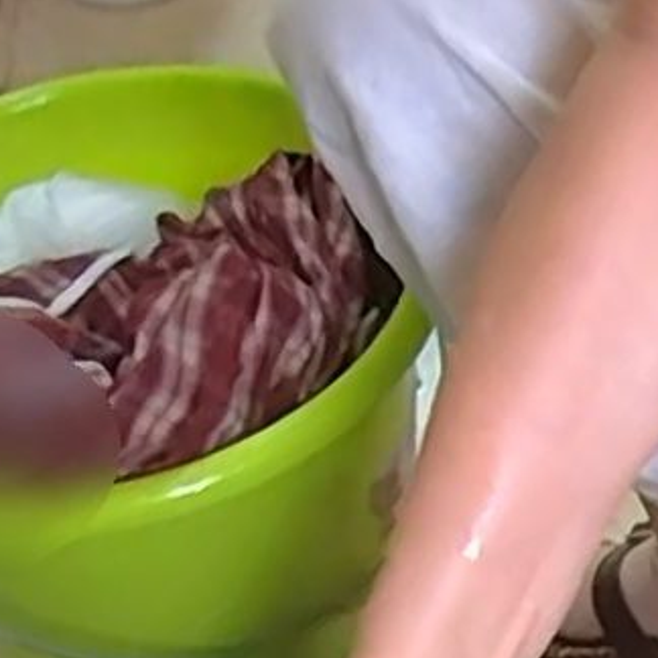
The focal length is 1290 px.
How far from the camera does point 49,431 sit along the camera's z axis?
52.7 cm

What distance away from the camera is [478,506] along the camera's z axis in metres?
0.343

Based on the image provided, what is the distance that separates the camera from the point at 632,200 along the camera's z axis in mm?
348

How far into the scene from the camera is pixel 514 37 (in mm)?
420

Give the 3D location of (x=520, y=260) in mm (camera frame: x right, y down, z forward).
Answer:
(54, -19, 356)

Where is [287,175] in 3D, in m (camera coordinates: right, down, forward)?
(-0.020, -0.078, 0.670)

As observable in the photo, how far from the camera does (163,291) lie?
55.1cm

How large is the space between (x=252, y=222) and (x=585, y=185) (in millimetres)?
308

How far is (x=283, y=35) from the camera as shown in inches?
18.29

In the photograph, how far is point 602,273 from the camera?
34.8 centimetres

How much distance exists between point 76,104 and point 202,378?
256 mm

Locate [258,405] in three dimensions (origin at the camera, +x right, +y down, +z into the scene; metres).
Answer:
(-0.028, 0.032, 0.539)

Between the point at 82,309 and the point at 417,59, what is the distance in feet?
0.802

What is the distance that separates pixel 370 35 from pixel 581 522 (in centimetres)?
18.2

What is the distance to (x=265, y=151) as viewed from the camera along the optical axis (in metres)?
0.741

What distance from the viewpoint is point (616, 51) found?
361mm

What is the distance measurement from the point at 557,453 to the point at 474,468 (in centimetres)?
2.3
